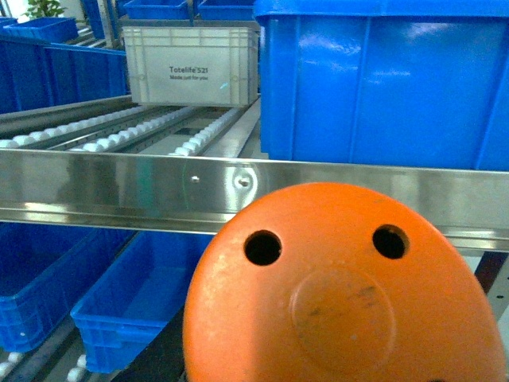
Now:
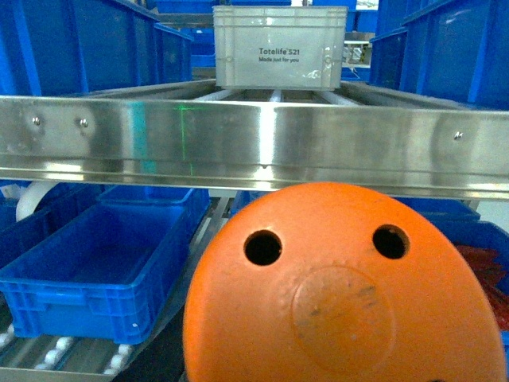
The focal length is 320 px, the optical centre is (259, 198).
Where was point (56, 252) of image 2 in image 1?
out of view
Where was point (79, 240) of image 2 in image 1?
[1, 250]
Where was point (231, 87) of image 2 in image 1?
[146, 104]
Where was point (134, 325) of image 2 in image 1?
[22, 334]
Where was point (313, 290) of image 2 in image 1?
moved
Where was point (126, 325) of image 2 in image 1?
[13, 335]
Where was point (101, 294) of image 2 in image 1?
out of view
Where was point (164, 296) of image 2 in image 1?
[68, 304]
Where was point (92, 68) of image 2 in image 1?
out of view
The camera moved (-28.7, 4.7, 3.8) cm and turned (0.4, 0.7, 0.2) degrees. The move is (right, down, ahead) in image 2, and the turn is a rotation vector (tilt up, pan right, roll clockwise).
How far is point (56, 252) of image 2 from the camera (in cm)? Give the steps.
In image 1: out of view, so can't triangulate
Depth ≈ 85.3 cm
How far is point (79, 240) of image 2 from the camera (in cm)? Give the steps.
In image 1: (1, 250)
Lens distortion: small
With the camera's turn undone = (1, 250) rotated by (-0.4, -0.7, -0.2) degrees = (-6, 254)
Shift in x = -6 - 79 = -85 px
Pixels from centre = -6 - 259 = -265 px
Depth = (focal length · move right - pixels from centre · move ahead) / shift = (320 · (-28.7) - (-265) · 3.8) / (-85) = (-9184 - (-1007)) / (-85) = -8177 / (-85) = 96.2 cm
